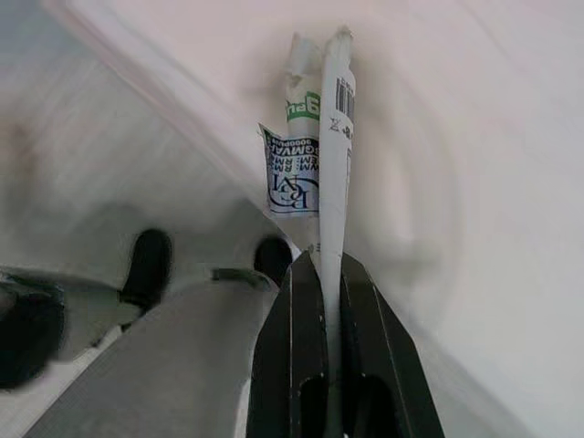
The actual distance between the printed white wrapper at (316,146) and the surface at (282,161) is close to 0.011 m.
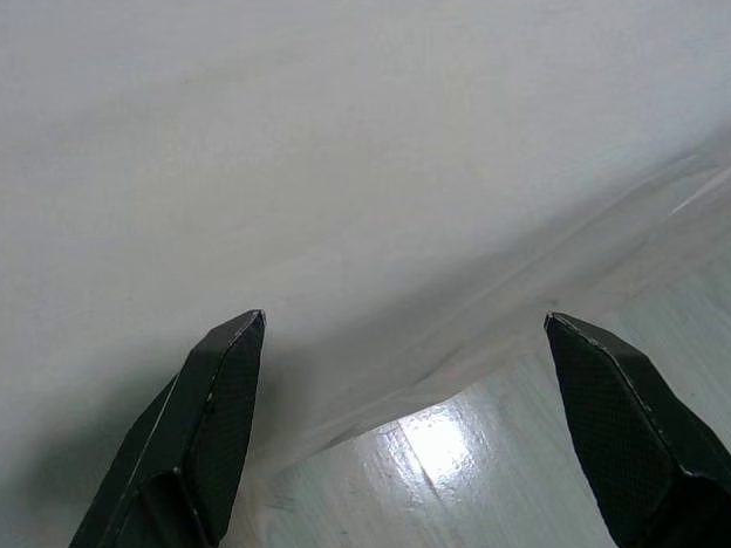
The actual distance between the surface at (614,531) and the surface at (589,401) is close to 0.021 m.
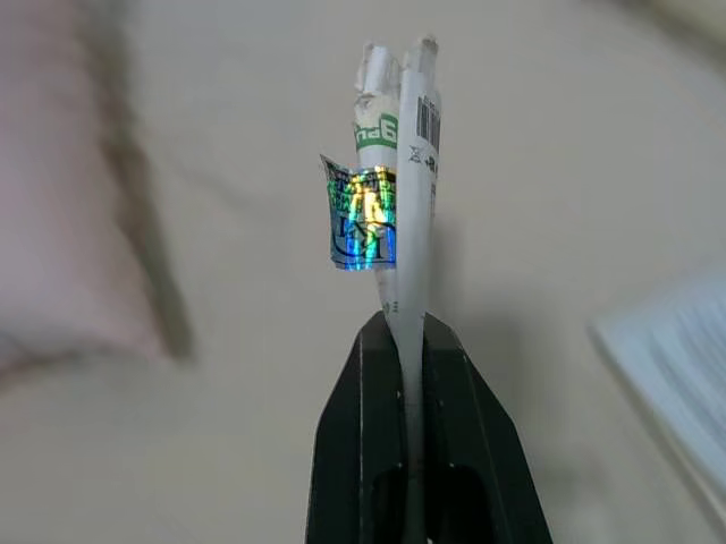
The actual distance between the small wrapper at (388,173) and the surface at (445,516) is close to 0.066 m.
